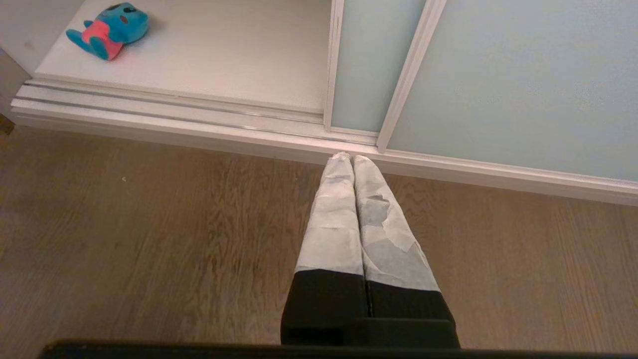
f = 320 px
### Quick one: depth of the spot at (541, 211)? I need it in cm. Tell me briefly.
Along the camera's viewing axis, the spot at (541, 211) is 82.6 cm out.

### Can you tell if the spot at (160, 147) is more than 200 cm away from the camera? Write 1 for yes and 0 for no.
0

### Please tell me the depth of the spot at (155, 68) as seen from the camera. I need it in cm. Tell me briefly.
Seen from the camera, the spot at (155, 68) lies at a depth of 83.3 cm.

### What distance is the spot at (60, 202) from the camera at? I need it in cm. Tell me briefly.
Along the camera's viewing axis, the spot at (60, 202) is 75.7 cm out.

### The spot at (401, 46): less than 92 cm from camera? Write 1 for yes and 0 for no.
1

